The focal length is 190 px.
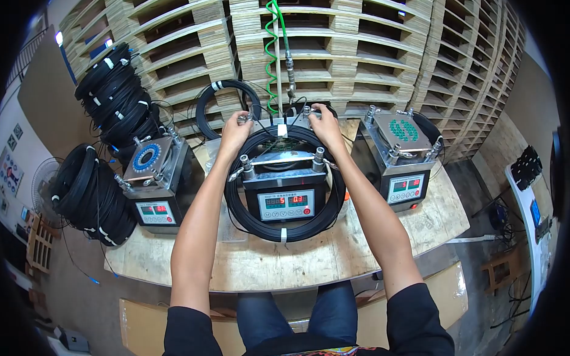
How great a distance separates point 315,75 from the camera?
0.826 meters

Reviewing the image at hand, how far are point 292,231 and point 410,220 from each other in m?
0.477

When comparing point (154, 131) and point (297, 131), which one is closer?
point (297, 131)

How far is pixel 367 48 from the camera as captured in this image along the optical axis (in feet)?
2.832

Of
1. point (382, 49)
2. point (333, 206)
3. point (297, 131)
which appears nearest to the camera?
point (297, 131)

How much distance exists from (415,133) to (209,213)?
2.009 feet

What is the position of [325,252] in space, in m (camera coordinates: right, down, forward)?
(0.131, 0.241, 0.567)

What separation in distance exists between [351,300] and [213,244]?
53.3cm

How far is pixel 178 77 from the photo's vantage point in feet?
2.332

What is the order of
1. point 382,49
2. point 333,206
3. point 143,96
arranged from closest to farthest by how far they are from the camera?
point 333,206
point 143,96
point 382,49

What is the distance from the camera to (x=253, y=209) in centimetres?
51.6

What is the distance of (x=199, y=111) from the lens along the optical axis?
80.2cm

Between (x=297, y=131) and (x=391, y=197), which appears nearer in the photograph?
(x=297, y=131)

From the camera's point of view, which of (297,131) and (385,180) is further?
(385,180)

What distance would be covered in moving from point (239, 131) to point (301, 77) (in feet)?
1.940

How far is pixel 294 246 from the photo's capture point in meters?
0.582

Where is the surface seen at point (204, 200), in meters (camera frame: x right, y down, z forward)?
(-0.146, 0.042, 0.319)

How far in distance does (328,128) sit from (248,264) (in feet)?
1.537

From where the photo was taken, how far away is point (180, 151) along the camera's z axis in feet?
1.795

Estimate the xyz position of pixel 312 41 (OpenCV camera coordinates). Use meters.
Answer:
(0.179, -0.841, 0.917)

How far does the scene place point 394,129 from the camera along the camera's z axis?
1.600 feet

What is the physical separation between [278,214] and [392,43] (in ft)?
3.209

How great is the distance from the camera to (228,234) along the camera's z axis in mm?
600
